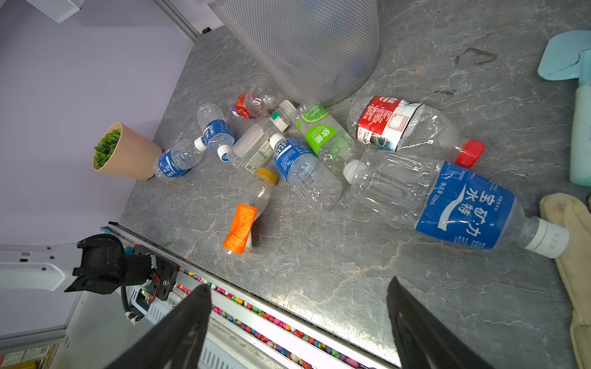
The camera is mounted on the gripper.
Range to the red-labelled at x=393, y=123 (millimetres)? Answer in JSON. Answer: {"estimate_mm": 285}
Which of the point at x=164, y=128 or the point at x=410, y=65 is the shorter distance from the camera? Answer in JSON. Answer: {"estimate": "point at x=410, y=65"}
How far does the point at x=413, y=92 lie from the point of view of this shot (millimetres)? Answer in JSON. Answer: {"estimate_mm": 339}
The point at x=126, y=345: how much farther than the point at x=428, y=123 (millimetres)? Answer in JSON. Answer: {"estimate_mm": 196}
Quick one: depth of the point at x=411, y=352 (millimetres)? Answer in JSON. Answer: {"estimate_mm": 77}
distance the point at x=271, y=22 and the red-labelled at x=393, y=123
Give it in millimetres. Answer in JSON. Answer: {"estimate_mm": 200}
